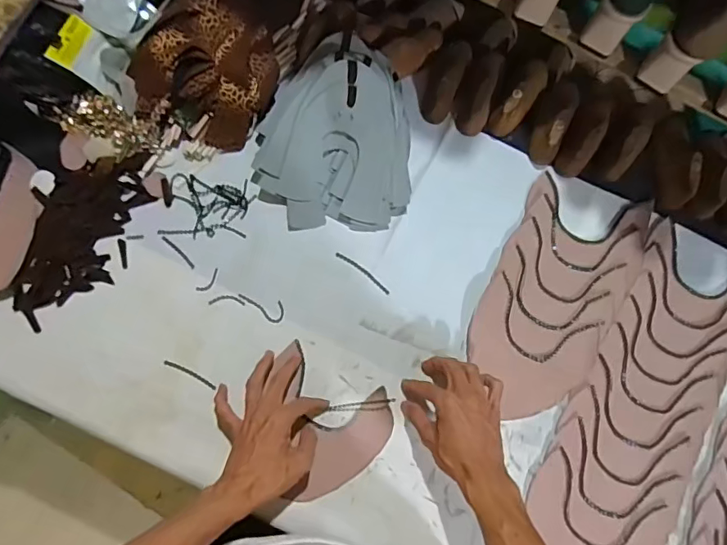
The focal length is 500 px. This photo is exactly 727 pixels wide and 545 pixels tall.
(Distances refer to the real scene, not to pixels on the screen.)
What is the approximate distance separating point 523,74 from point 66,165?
0.631 meters

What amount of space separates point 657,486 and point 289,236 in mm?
552

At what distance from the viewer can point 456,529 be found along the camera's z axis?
0.588 m

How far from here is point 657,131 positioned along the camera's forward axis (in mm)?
741

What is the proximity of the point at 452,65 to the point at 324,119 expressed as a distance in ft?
0.650

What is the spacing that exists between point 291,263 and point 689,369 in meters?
0.533

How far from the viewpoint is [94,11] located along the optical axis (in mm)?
682

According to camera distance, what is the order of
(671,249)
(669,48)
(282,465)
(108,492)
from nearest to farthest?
1. (282,465)
2. (669,48)
3. (671,249)
4. (108,492)

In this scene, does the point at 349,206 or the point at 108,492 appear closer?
the point at 349,206

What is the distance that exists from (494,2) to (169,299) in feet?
1.902

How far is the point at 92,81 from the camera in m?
0.649

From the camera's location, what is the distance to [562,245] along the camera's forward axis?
678mm

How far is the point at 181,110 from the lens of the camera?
66.6 centimetres

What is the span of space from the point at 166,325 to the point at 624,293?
0.597m

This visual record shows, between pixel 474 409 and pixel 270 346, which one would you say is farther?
pixel 270 346

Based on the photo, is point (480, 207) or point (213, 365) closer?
point (213, 365)

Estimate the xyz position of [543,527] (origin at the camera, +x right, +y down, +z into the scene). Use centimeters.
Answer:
(21.2, 30.1, 59.4)

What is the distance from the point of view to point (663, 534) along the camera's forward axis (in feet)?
1.953

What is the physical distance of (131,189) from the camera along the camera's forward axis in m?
0.674

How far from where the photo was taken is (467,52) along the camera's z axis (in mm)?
739

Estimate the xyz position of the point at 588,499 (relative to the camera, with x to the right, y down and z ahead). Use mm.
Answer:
(269, 272, 602)

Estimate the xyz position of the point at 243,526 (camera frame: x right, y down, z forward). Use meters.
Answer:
(-0.135, 0.287, 0.567)

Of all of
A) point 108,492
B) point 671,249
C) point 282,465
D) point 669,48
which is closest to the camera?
point 282,465
